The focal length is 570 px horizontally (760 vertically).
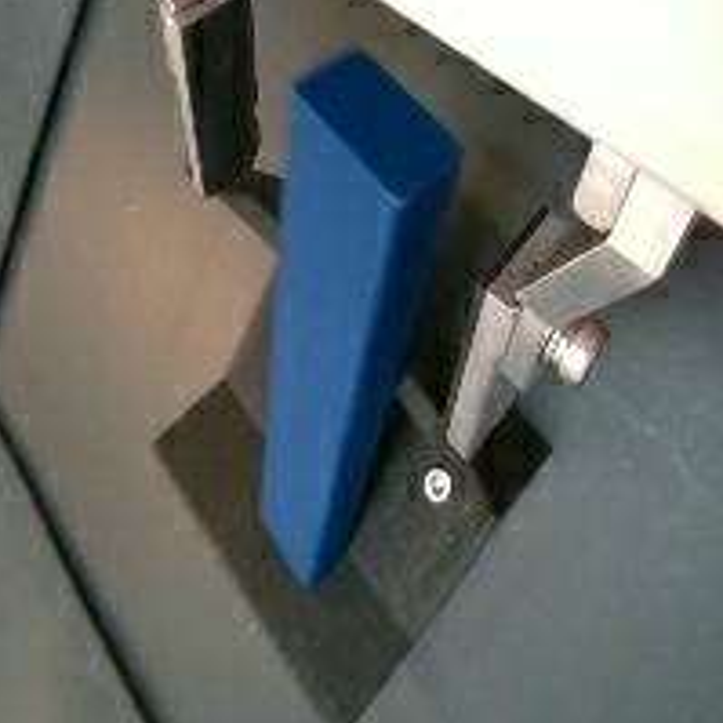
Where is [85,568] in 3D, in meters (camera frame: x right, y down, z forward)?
(-0.165, 0.093, 0.322)

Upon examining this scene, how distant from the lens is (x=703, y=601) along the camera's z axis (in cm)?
18.4

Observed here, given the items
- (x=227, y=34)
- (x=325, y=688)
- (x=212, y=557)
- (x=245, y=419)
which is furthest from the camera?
(x=212, y=557)

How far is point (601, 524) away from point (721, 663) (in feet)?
0.145

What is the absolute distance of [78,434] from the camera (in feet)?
1.047

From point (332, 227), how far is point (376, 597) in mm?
140

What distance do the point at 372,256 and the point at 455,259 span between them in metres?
0.106

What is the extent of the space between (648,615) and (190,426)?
0.182m

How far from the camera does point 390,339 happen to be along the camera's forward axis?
137 mm

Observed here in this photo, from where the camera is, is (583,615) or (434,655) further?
(434,655)

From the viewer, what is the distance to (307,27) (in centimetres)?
23.8

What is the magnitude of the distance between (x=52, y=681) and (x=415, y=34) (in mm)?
306

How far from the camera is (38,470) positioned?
340mm

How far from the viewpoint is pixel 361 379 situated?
138 mm

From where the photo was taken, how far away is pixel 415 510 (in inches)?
8.59

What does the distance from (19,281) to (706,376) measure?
1.174 feet

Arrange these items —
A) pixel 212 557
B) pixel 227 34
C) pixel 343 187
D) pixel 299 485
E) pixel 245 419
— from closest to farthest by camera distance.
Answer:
pixel 343 187
pixel 227 34
pixel 299 485
pixel 245 419
pixel 212 557

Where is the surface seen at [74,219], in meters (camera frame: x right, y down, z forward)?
(-0.164, -0.061, 0.312)

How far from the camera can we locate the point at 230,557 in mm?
224

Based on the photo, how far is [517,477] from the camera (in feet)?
0.601

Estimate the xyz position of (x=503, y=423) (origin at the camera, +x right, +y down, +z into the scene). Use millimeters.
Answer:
(48, 16, 197)

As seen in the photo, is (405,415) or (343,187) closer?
(343,187)
